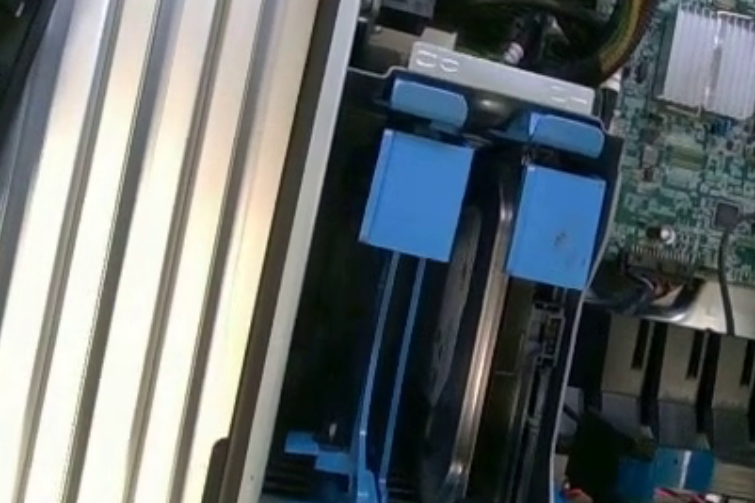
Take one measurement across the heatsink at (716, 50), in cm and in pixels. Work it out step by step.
True size ≈ 4.3 cm
Edge pixels: (704, 109), (725, 14)
Size in the image = √((725 − 704)² + (109 − 14)²) = 97 px
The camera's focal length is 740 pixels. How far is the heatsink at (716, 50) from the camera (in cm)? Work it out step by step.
Distance from the camera = focal length × true size / size in the image = 740 × 4.3 / 97 = 32.8 cm
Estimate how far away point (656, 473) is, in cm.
21.0
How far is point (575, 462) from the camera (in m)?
0.228
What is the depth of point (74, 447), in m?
0.295
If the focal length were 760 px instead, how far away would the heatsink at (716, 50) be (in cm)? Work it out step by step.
Distance from the camera = focal length × true size / size in the image = 760 × 4.3 / 97 = 33.7 cm
